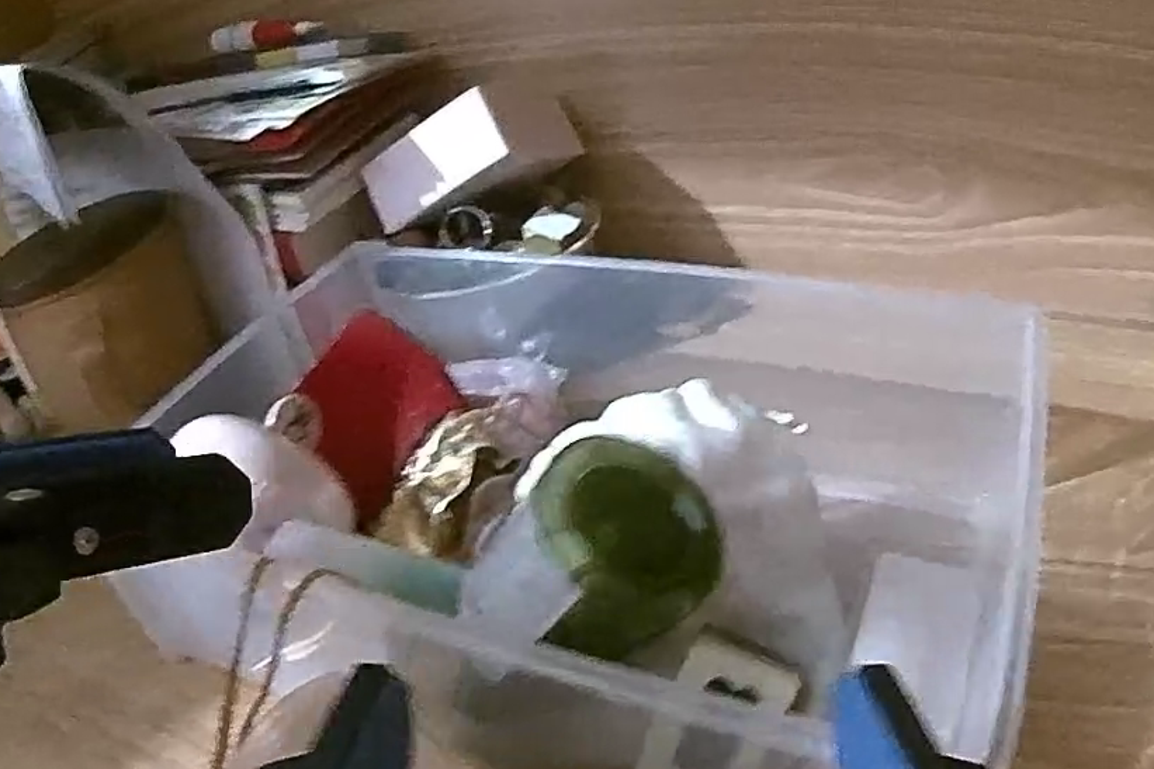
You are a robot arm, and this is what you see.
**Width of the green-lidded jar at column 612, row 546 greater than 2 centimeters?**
Yes

